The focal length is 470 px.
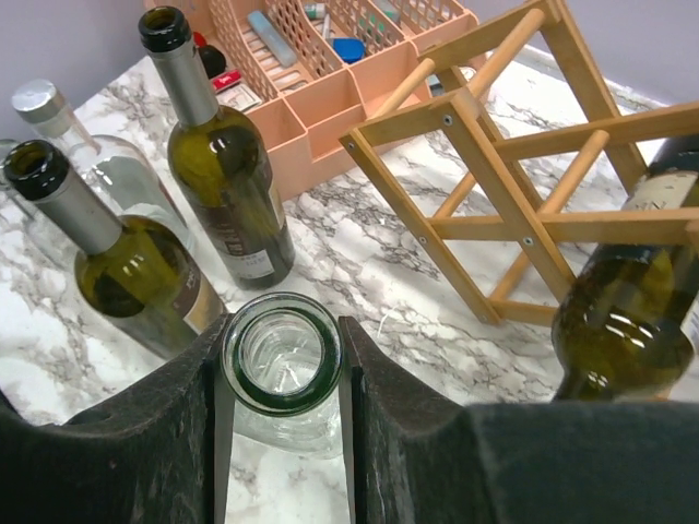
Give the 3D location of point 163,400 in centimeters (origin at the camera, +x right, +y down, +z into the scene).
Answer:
(-3.2, 2.4, 7.9)

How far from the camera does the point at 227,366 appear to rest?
117 mm

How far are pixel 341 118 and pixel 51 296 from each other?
38.2 cm

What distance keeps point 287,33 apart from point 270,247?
0.38m

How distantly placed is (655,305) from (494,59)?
0.18m

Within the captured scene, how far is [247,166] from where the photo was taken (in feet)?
1.12

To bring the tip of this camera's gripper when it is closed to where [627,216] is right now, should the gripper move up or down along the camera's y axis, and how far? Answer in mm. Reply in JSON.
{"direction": "up", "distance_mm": 46}

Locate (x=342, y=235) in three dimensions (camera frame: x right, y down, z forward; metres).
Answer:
(-0.009, -0.029, 0.525)

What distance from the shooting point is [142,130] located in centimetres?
61.4

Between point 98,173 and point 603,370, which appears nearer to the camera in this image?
point 603,370

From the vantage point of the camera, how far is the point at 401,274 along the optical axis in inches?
19.69

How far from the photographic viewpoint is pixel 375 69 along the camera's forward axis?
0.55 m

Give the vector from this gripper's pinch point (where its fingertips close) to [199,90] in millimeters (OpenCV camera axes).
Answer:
(-75, -127, 140)

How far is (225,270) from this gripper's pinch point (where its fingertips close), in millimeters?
379

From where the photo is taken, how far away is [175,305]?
1.029 ft

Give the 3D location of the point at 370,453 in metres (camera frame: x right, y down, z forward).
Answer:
(0.003, 0.032, 0.079)

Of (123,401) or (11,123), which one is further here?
(11,123)

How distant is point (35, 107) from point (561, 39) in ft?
1.22

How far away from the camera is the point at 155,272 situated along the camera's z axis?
0.966ft

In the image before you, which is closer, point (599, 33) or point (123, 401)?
point (123, 401)

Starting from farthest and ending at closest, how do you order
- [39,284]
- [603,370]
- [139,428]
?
1. [39,284]
2. [603,370]
3. [139,428]

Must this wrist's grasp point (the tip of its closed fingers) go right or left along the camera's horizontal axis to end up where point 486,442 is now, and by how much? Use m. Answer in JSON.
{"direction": "right", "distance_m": 0.030}

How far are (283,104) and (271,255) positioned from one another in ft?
0.58

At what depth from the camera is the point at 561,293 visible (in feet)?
1.16

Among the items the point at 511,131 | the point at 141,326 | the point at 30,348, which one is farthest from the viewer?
the point at 511,131

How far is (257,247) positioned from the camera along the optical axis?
0.42 meters

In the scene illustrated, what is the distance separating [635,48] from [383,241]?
0.38 metres
